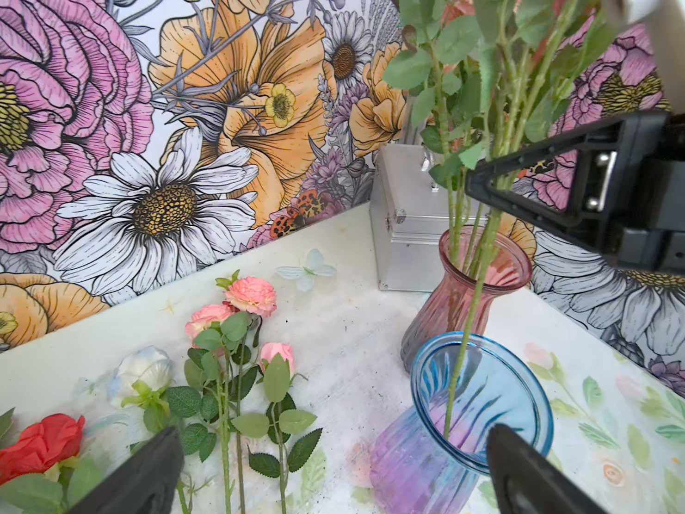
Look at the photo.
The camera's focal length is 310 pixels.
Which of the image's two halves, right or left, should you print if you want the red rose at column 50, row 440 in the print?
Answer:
left
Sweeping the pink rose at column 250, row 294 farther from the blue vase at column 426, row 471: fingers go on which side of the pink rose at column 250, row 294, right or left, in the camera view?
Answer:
right
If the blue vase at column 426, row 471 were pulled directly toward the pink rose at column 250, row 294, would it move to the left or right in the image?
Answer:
left
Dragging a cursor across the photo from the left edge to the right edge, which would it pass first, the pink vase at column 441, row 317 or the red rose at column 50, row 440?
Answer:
the red rose
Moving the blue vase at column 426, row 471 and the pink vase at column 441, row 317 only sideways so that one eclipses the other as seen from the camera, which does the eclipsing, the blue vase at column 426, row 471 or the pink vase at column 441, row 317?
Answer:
the blue vase
